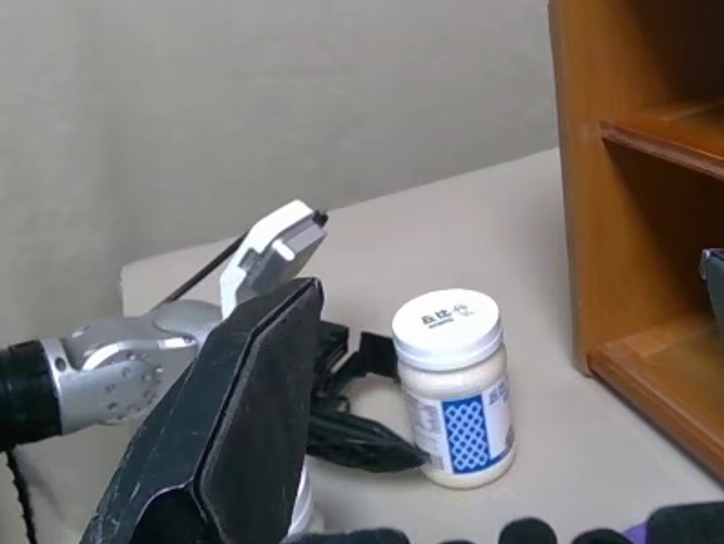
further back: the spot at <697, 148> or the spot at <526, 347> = spot at <526, 347>
